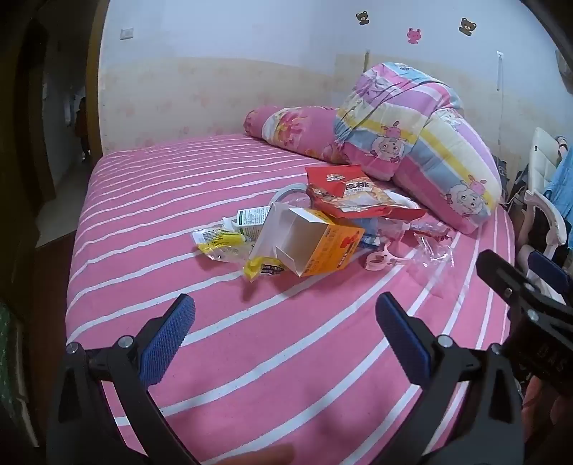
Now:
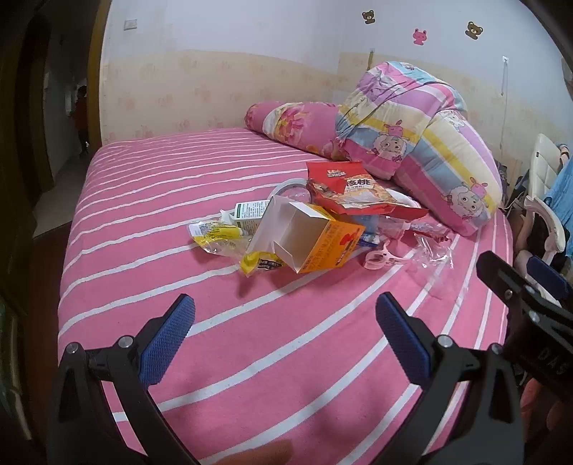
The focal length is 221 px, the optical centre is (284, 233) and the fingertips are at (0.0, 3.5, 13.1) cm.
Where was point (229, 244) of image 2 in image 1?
[233, 251]
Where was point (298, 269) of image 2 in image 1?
[300, 273]
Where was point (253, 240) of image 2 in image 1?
[255, 246]
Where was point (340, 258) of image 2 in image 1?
[342, 260]
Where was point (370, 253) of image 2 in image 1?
[371, 254]
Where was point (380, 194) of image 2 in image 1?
[378, 197]
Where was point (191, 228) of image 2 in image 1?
[194, 235]
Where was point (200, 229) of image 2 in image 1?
[203, 237]
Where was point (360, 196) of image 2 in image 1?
[358, 199]
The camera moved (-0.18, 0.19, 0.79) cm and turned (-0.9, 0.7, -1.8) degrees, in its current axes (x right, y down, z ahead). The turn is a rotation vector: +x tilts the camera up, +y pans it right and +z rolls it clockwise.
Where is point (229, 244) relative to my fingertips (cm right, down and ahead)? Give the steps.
In image 1: (233, 251)
Lens distortion: small
Without the rotation = (233, 251) rotated by (0.9, -0.7, 1.8) degrees = (230, 246)
Disparity in y = 246 − 244 = 2 px, too small to triangulate
Depth by eye ≈ 29.2 cm
Right of the camera ≈ -7.4 cm
Down from the camera ≈ 1.6 cm
From the fingertips = (right, down, depth) − fingertips = (-7.4, 1.6, 29.2) − (0.0, 3.5, 13.1) = (-7.4, -1.9, 16.1) cm
Would the fingertips close on that exact spot? no
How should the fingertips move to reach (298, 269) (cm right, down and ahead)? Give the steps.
In image 1: (300, 273)
Lens distortion: small
Without the rotation = (300, 273) rotated by (0.9, -0.7, 1.8) degrees = (296, 270)
Disparity in x = 296 − 298 = -2 px, too small to triangulate
Depth by eye ≈ 23.8 cm
Right of the camera ≈ 1.4 cm
Down from the camera ≈ 4.0 cm
From the fingertips = (right, down, depth) − fingertips = (1.4, 4.0, 23.8) − (0.0, 3.5, 13.1) = (1.4, 0.5, 10.7) cm
Would the fingertips close on that exact spot? no
